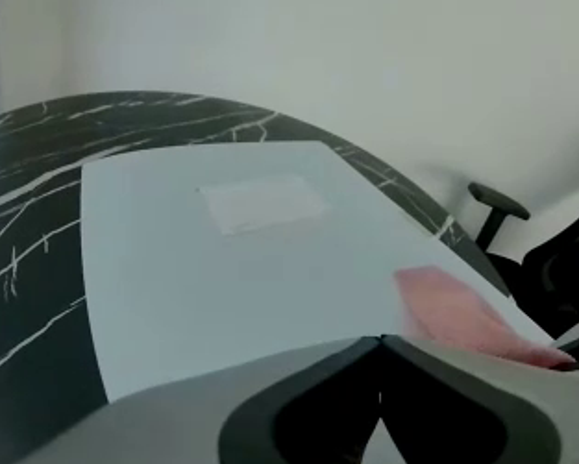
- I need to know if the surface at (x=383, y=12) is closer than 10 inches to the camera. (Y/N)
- N
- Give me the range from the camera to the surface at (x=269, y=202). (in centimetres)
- About 21.8 centimetres from the camera.
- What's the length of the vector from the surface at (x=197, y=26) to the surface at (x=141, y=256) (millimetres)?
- Close to 823 millimetres.
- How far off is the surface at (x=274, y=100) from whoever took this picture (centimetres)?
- 77.1 centimetres, roughly.
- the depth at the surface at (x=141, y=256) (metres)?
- Maybe 0.165 metres.
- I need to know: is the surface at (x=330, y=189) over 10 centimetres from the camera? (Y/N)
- Y
